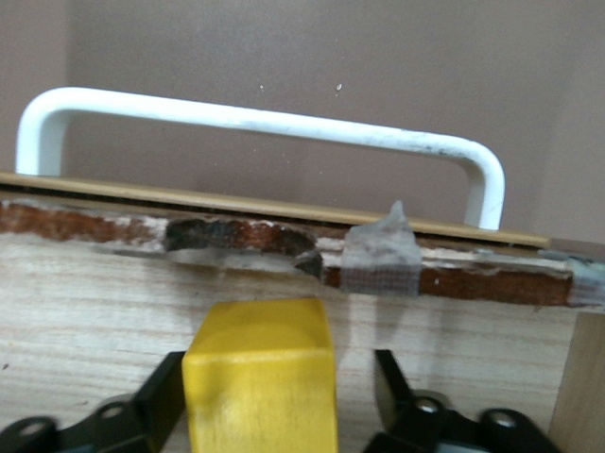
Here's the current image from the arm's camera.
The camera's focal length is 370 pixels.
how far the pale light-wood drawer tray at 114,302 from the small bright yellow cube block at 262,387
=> Approx. 3.2 inches.
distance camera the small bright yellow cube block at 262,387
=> Approx. 4.5 inches.
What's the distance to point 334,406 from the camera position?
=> Approx. 4.6 inches.
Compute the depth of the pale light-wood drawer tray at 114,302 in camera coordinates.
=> Approx. 6.1 inches.
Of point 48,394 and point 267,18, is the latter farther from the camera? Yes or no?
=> Yes.
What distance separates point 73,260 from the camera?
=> Approx. 6.0 inches.
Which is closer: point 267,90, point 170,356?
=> Point 170,356.
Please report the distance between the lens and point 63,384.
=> Approx. 6.4 inches.
